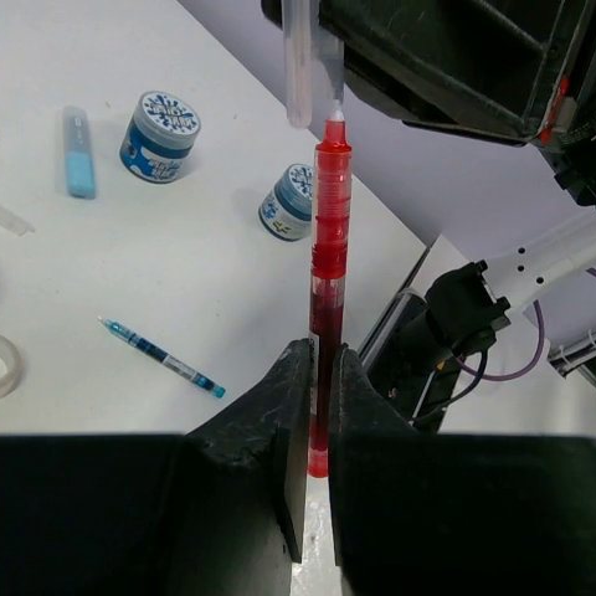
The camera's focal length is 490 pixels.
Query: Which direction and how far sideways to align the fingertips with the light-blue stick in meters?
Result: Left 0.246m.
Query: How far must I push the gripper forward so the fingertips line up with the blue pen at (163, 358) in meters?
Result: 0.144m.
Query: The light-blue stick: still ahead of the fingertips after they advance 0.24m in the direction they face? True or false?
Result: True.
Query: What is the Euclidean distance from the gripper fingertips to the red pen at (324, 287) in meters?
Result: 0.028m.
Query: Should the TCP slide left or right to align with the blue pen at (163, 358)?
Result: Left.
